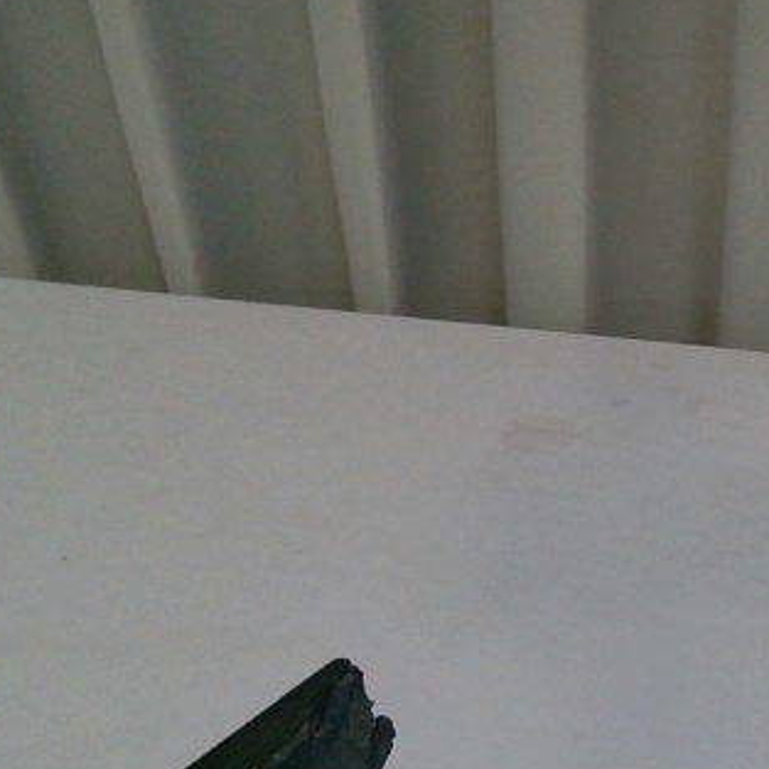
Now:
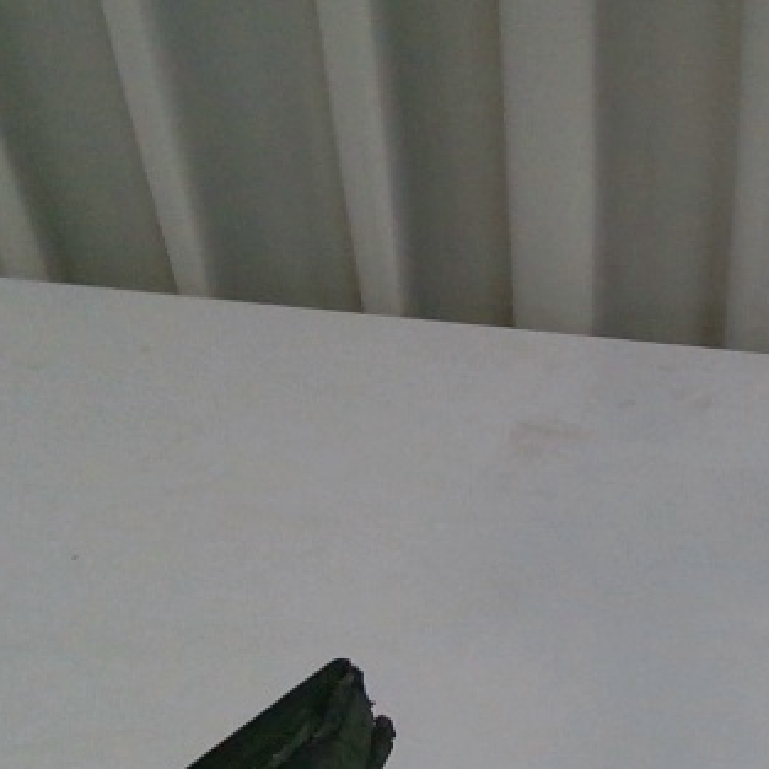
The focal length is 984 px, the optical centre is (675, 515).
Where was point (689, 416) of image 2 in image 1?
[682, 414]
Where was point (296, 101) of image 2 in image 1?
[286, 99]
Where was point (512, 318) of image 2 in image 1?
[504, 316]
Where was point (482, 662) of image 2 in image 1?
[475, 662]
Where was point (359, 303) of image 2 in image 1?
[351, 301]
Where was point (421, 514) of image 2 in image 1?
[413, 513]
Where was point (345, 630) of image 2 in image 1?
[337, 630]
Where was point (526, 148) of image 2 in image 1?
[519, 145]
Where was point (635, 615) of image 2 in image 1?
[628, 614]
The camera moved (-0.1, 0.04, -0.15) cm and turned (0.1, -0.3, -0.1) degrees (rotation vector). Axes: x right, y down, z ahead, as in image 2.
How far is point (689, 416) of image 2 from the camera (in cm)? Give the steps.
In image 1: (682, 414)
Lens distortion: small
With the camera's turn undone = (682, 414) rotated by (-0.1, 0.3, 0.1) degrees = (687, 416)
Parallax in x = 687 - 689 = -2 px, too small to triangulate
Depth ≈ 56.2 cm
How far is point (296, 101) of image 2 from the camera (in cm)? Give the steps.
In image 1: (286, 99)
Lens distortion: small
With the camera's turn undone = (286, 99) rotated by (-0.1, 0.3, 0.1) degrees = (293, 101)
Parallax in x = 293 - 296 = -3 px, too small to triangulate
Depth ≈ 65.6 cm
